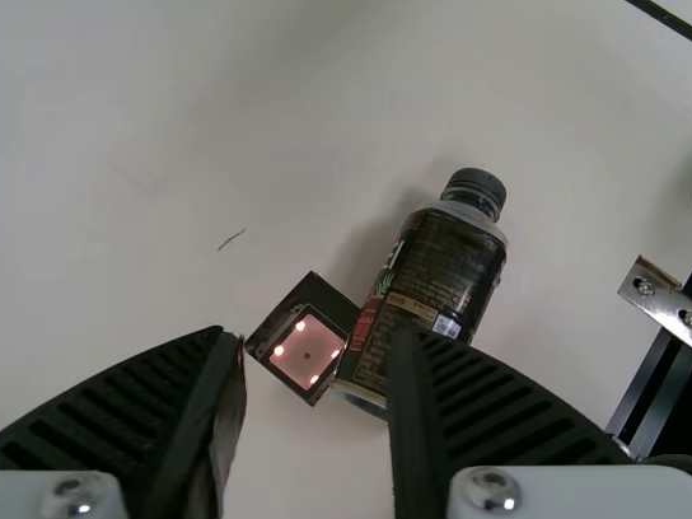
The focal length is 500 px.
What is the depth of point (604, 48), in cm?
42.8
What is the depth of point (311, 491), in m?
0.301
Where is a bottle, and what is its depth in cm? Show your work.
Location: (440, 275)
Edges: (381, 268), (480, 318)
Apparent span = √((480 - 381)² + (318 - 268)²) = 111 px
Physical span ≈ 6.3 cm
Depth = focal length · physical span / apparent span = 500 · 6.3 / 111 = 28.4 cm
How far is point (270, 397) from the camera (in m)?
0.315
